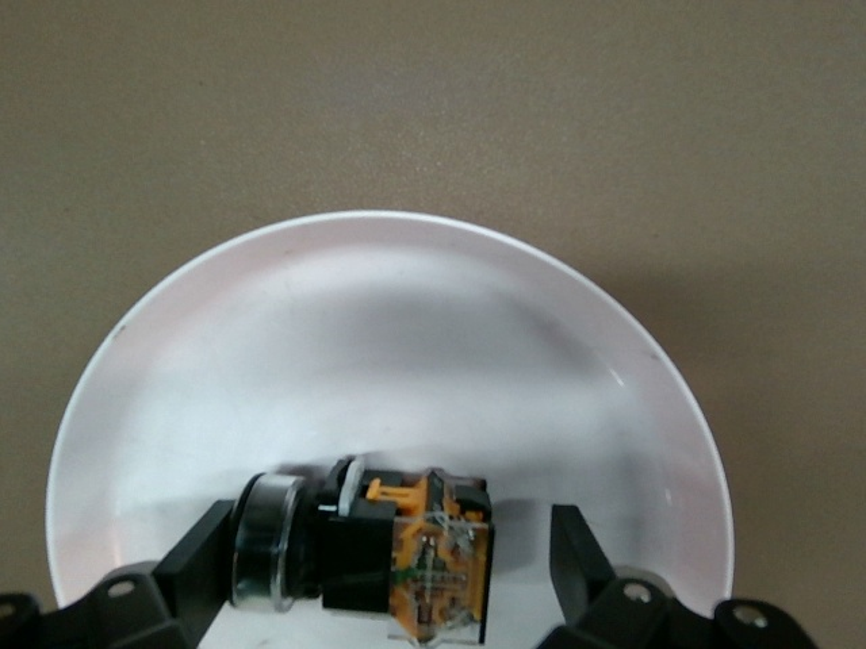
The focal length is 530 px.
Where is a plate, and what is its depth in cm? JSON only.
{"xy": [413, 341], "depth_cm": 14.8}
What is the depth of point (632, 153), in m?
0.140
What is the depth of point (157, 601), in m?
0.104
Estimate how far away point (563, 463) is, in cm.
15.1
